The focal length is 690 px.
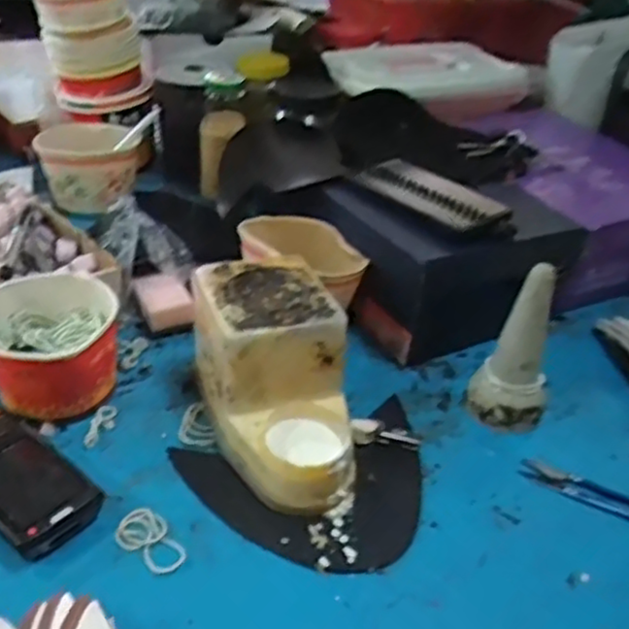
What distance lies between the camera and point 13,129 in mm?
1014

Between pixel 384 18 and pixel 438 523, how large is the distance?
81.7cm

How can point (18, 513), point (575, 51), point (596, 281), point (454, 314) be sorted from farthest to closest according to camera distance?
1. point (575, 51)
2. point (596, 281)
3. point (454, 314)
4. point (18, 513)

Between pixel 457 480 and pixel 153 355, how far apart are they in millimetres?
303

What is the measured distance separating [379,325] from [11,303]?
343mm

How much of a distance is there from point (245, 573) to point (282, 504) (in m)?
0.061

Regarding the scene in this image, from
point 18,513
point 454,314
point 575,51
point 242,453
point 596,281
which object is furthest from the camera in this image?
point 575,51

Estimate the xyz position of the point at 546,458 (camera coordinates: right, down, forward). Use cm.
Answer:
(19.9, 12.3, 59.6)

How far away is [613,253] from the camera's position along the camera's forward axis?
782 mm

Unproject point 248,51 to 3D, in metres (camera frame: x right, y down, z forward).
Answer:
(-0.094, -0.376, 1.008)

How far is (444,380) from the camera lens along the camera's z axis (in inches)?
26.20

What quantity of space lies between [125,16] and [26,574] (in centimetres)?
70.1

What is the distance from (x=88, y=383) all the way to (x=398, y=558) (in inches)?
10.96

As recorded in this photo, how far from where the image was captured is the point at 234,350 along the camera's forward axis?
509 mm

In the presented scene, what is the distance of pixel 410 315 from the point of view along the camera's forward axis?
2.137ft

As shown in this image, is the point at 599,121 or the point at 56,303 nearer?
the point at 56,303

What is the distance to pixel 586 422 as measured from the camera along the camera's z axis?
648 millimetres

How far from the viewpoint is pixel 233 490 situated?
1.748ft

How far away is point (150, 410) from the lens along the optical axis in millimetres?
597

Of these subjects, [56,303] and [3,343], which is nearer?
[3,343]

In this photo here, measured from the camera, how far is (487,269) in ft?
2.293

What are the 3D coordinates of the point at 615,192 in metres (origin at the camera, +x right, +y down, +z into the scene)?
(0.357, -0.144, 0.841)

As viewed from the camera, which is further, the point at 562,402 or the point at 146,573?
the point at 562,402
